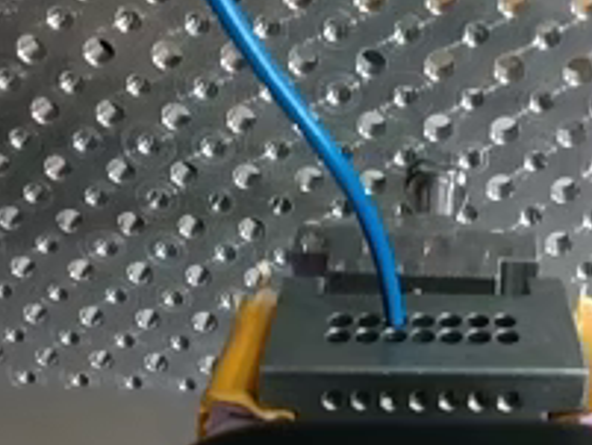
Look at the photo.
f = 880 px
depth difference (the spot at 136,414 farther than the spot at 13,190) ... 1.9 in
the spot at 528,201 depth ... 10.7 in
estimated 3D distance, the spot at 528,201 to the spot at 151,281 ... 5.2 in
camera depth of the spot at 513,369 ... 4.2 in
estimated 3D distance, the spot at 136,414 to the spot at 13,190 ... 4.0 in
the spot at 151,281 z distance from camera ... 12.4 in
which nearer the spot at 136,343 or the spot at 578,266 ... The spot at 578,266
